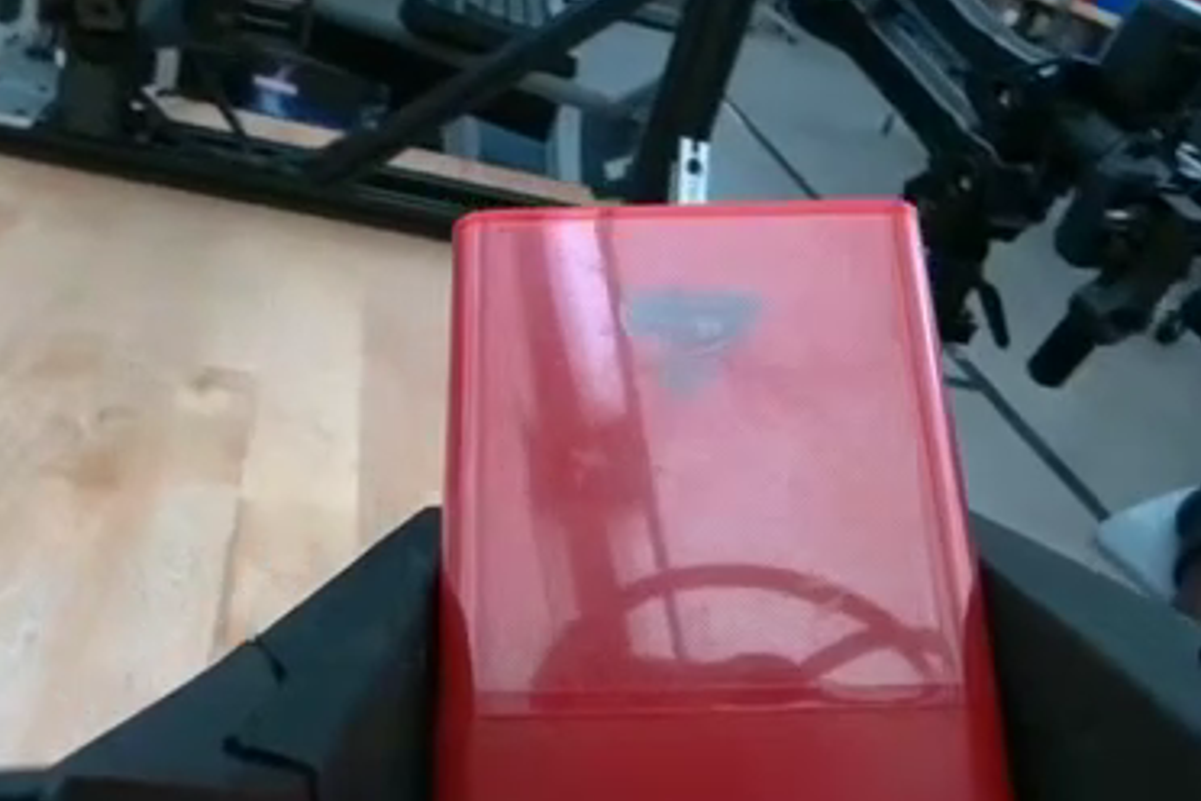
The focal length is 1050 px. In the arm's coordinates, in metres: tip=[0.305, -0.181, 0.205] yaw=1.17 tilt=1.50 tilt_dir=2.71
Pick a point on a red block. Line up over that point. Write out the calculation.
Red block: pixel (708, 518)
Spot straight below the gripper: (686, 543)
Error right in the picture ≈ -0.005 m, ignoring height (the point only appears right of the landing spot because of the viewpoint)
Error up in the picture ≈ -0.017 m, ignoring height (the point only appears above the landing spot because of the viewpoint)
Picture right, in the arm's axes = (cos(yaw), sin(yaw)) = (cos(1.17), sin(1.17)) = (0.390, 0.921)
Picture up, in the arm's axes = (-sin(yaw), cos(yaw)) = (-0.921, 0.390)
Move = error right · picture right + error up · picture up = -0.005 · (0.390, 0.921) + (-0.017) · (-0.921, 0.390) = (0.014, -0.011) m
Goal = tip + move = (0.305, -0.181) + (0.014, -0.011) = (0.319, -0.192) m
Length of the move = √(0.014² + (-0.011)²) = 0.018 m
Lined up before the move (within 0.02 m)? 0.018 < 0.02, so yes
